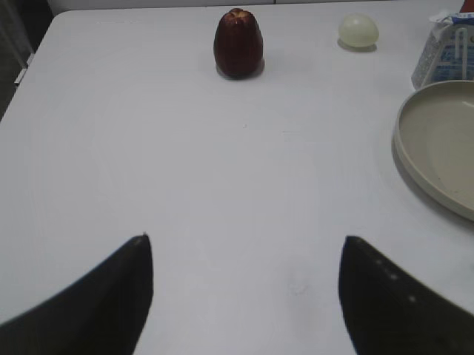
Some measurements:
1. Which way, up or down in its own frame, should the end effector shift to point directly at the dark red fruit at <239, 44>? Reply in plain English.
In the end effector's frame, the vertical direction toward the dark red fruit at <239, 44> is up.
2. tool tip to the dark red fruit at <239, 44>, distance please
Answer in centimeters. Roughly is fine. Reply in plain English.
Measured at the fingertips, my distance to the dark red fruit at <239, 44> is 41 cm.
